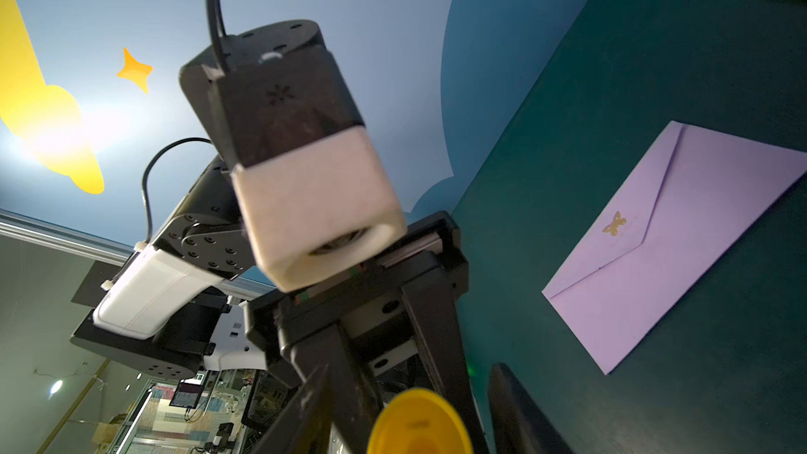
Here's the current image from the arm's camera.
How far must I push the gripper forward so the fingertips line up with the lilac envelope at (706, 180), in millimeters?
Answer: 188 mm
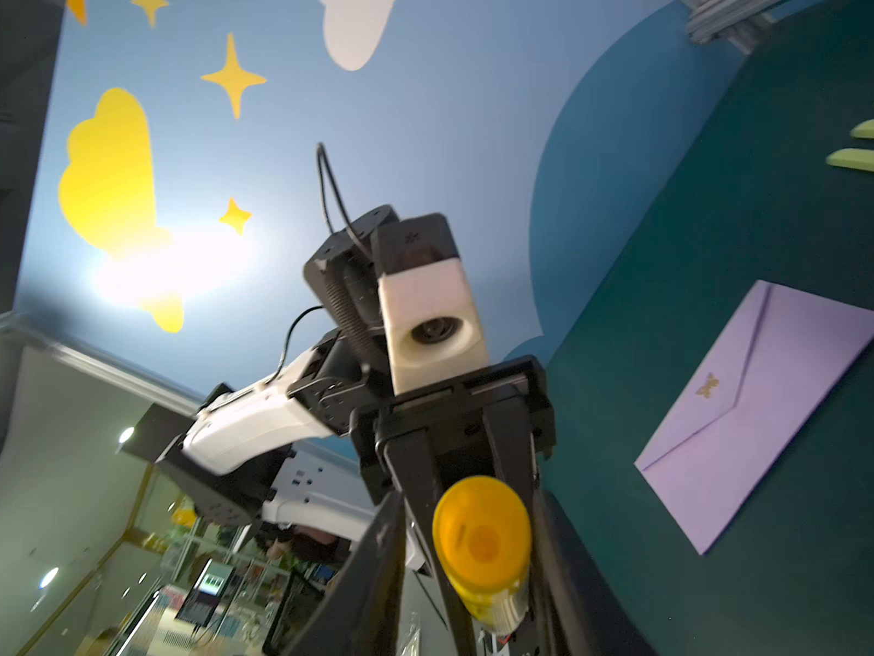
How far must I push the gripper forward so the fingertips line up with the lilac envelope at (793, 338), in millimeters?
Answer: 207 mm
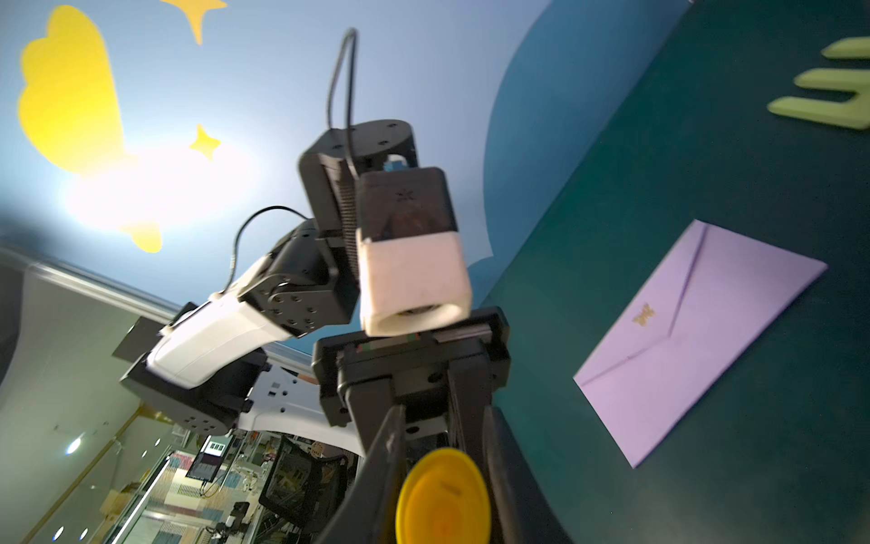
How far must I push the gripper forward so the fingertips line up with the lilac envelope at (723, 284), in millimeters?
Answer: 180 mm
